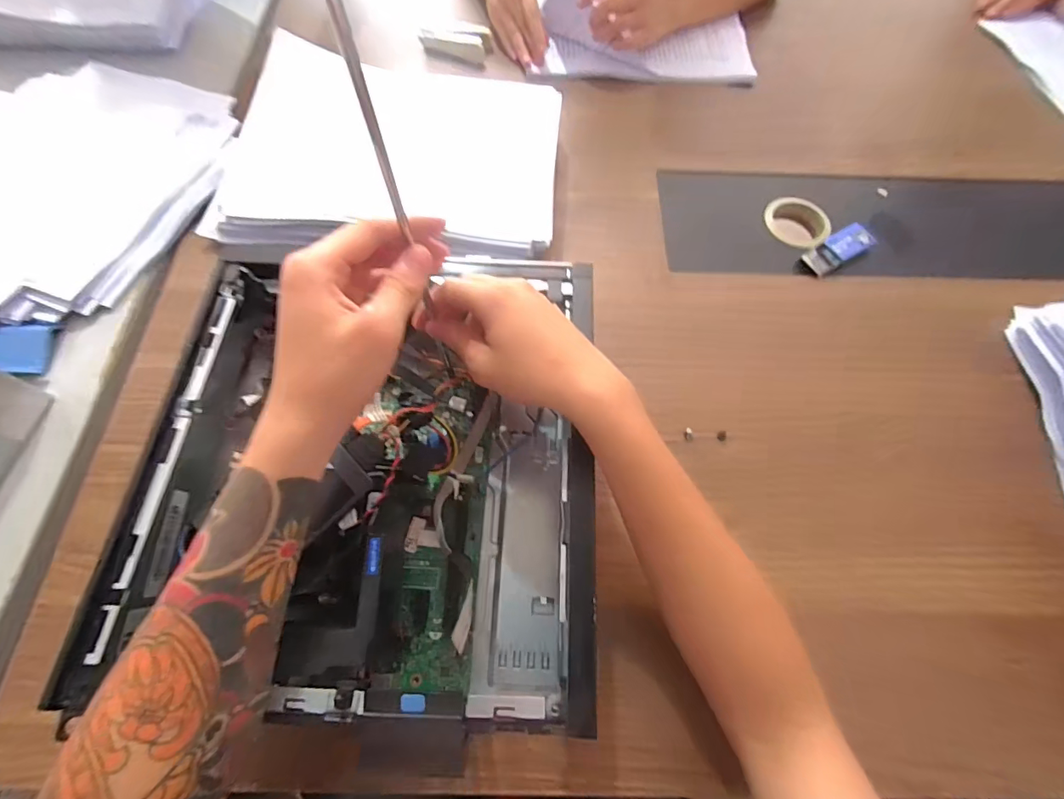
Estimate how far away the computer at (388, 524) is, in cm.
35.4
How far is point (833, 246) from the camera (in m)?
0.49
